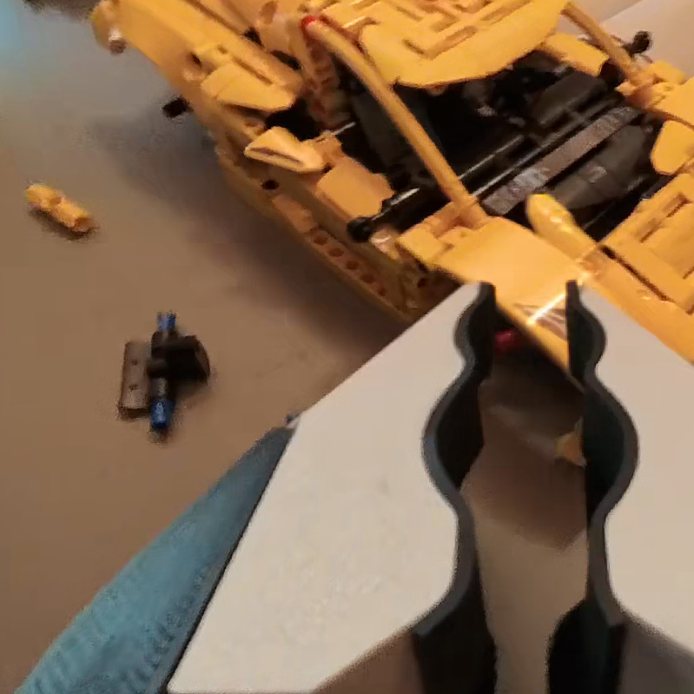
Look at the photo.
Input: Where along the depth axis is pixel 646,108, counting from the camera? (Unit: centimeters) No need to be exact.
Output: 21 cm
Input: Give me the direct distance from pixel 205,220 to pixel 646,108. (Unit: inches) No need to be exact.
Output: 6 in
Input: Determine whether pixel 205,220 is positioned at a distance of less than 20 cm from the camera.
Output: no
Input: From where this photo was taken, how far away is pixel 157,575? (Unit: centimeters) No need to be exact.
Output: 8 cm
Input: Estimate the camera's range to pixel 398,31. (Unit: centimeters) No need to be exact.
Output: 21 cm
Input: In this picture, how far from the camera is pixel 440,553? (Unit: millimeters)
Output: 76 mm
